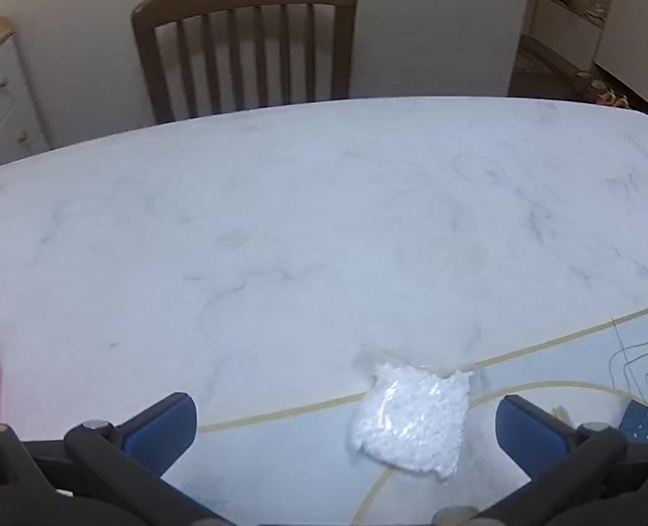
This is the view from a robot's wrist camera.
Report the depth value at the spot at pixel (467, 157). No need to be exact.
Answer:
Roughly 38 centimeters.
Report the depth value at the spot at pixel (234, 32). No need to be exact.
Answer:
Roughly 87 centimeters.
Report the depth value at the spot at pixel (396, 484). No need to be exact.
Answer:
Roughly 20 centimeters.
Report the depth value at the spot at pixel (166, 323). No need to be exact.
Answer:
Roughly 26 centimeters.
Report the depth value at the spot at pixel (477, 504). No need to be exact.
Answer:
Roughly 19 centimeters.
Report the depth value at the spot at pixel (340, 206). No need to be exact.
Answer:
Roughly 33 centimeters.
